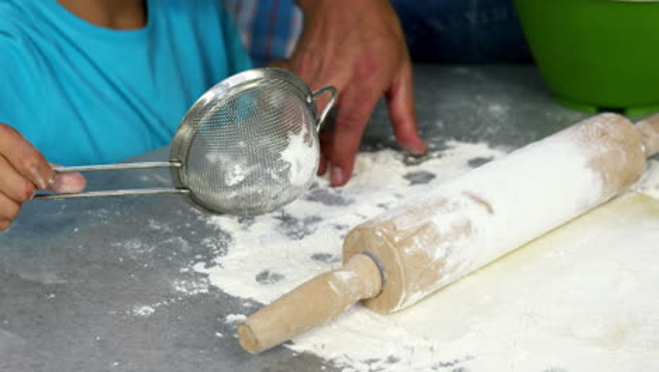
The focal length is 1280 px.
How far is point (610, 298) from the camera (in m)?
0.843
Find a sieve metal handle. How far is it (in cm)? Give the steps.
Position in the image: (114, 192)
Edges: (34, 196), (189, 190)
Size in the image = sqrt((189 - 34)^2 + (196 - 190)^2) = 155 px
Physical size: about 10.4 cm
Distance from the camera = focal length * physical size / size in the image = 1280 * 10.4 / 155 = 85.9 cm
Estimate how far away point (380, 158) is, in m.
1.076
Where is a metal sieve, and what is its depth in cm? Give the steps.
Position in the image: (238, 147)
Edges: (35, 197), (334, 102)
Size in the image = sqrt((334 - 35)^2 + (197 - 102)^2) = 314 px
Physical size: about 22.5 cm
Distance from the camera = focal length * physical size / size in the image = 1280 * 22.5 / 314 = 91.7 cm
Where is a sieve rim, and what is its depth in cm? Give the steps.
Position in the image: (211, 97)
Edges: (171, 168), (283, 69)
Size in the image = sqrt((283 - 171)^2 + (168 - 69)^2) = 149 px
Physical size: about 10.5 cm
Distance from the camera = focal length * physical size / size in the image = 1280 * 10.5 / 149 = 90.2 cm
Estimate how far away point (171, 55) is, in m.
1.228
